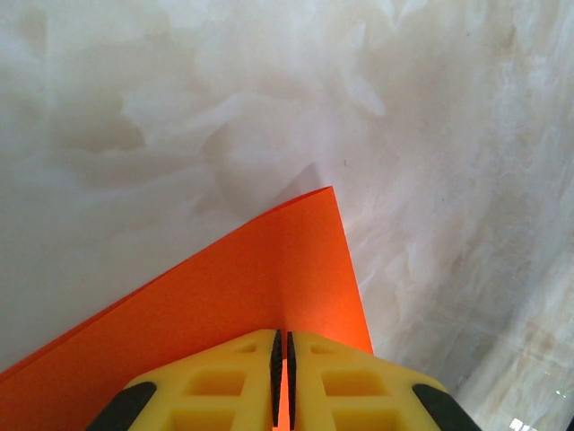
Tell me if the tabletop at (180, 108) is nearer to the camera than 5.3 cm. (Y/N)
N.
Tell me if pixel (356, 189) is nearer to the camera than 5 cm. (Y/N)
N.
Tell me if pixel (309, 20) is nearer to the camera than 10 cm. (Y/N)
Y.
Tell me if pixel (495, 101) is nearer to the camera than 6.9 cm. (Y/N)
N.
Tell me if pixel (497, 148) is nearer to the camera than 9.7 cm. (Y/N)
N.
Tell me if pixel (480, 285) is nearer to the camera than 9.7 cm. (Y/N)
N.
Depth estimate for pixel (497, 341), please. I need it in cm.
Pixel (497, 341) sits 18.8 cm from the camera.
